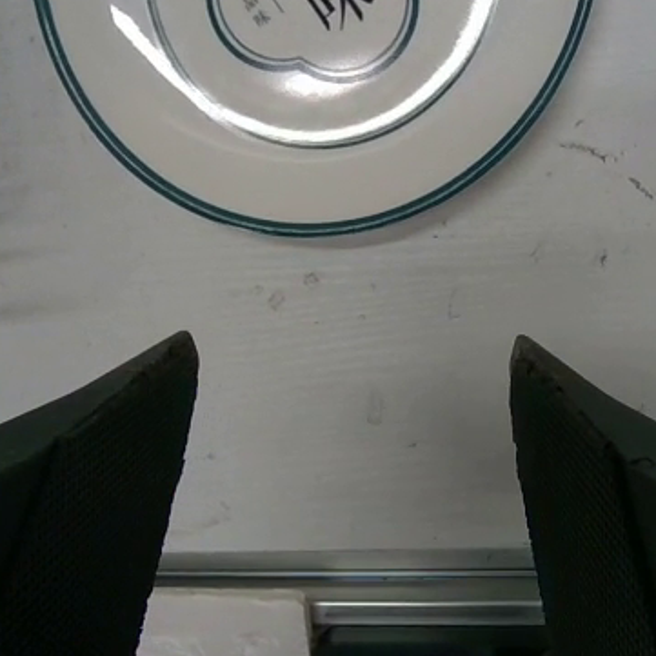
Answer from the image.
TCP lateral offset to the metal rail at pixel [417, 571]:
Right by 0.020 m
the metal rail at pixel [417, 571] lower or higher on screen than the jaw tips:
Lower
